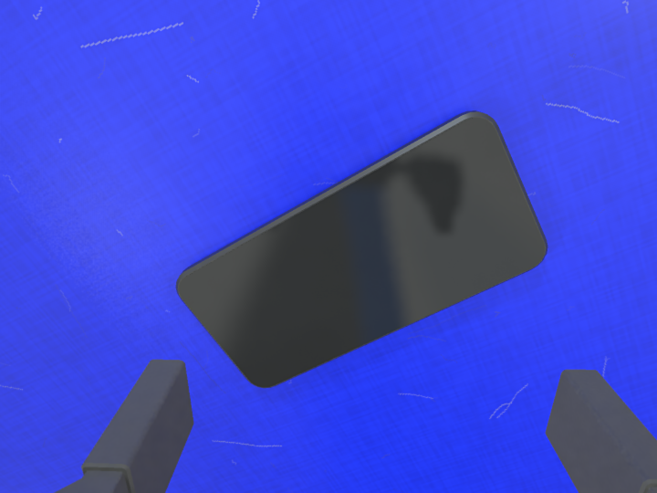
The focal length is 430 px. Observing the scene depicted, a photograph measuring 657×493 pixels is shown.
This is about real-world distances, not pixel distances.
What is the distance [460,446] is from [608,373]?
88 mm

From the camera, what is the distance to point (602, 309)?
20.6 centimetres

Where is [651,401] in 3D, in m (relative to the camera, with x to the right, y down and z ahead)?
(0.172, 0.083, 0.227)

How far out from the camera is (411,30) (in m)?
0.161

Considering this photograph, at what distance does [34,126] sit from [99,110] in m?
0.030

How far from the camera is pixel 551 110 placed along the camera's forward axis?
0.171 m

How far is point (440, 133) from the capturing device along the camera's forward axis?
168 millimetres

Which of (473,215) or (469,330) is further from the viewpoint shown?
(469,330)

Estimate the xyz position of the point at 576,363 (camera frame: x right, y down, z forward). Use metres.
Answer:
(0.128, 0.060, 0.219)

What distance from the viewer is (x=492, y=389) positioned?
22.7cm

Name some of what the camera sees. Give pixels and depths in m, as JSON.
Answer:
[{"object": "phone", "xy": [370, 254], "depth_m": 0.190}]

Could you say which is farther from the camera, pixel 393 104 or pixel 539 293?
pixel 539 293

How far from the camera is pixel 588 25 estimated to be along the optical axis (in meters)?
0.158

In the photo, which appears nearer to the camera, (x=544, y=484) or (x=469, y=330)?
(x=469, y=330)

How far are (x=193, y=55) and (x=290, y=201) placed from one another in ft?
0.228

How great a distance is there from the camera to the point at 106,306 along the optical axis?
21.5cm

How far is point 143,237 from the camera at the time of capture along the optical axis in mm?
199

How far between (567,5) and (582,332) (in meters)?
0.148
